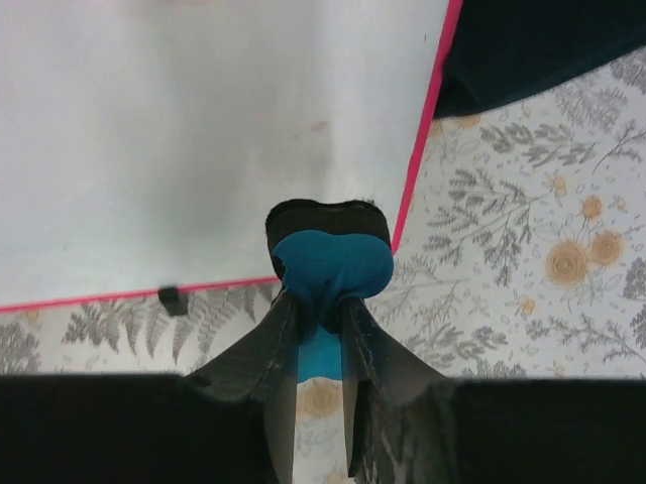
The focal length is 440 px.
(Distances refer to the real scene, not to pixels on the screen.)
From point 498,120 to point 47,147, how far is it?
1.086 ft

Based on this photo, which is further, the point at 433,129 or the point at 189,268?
the point at 433,129

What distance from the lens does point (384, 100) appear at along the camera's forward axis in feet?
0.68

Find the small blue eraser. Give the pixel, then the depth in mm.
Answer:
(332, 264), 127 mm

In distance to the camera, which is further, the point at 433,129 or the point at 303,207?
the point at 433,129

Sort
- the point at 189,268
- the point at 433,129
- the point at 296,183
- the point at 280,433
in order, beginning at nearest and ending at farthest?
the point at 280,433, the point at 296,183, the point at 189,268, the point at 433,129

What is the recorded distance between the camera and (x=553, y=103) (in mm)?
381

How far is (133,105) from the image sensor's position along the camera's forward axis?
0.617ft

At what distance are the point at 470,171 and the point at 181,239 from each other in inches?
9.54

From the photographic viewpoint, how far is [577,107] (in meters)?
0.38

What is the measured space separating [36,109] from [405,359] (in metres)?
0.19

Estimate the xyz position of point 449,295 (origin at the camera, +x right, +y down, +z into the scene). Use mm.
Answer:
(106, 45, 366)

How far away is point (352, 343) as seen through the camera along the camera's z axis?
9.8cm

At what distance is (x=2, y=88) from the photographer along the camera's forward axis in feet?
0.58

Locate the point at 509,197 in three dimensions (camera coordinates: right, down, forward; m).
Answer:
(0.159, -0.038, 0.374)

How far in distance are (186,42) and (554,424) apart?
0.18 m

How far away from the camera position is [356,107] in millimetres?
206

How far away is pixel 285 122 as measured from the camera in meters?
0.21
